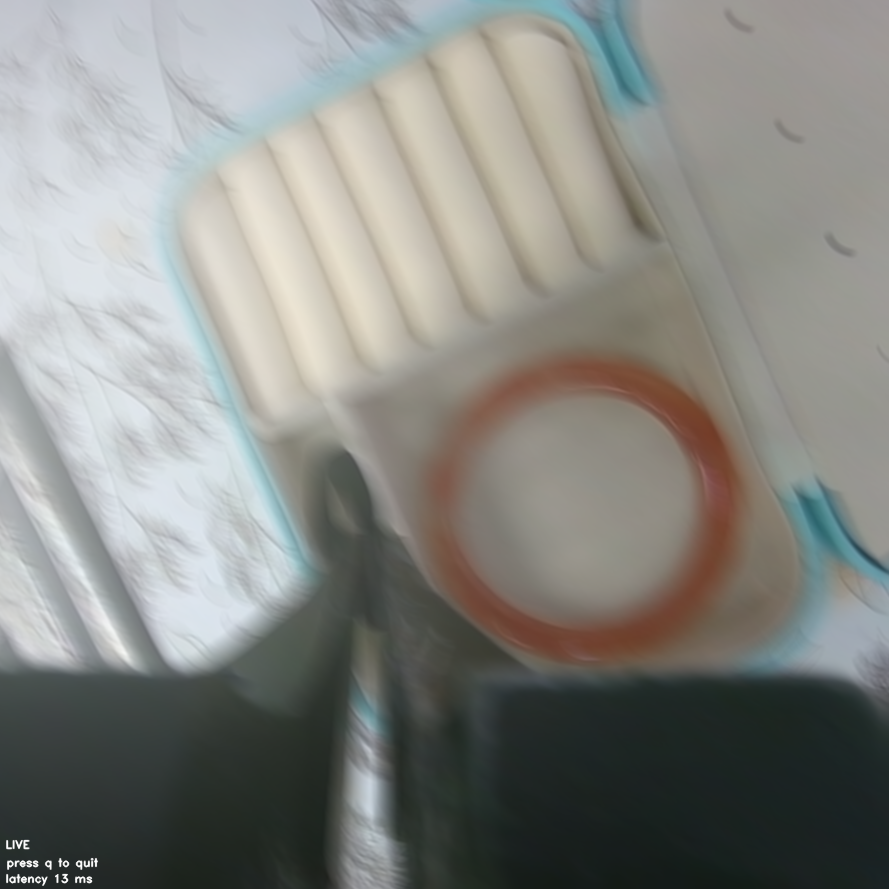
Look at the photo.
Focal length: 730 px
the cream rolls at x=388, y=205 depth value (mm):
167
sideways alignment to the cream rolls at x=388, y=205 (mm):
right 3
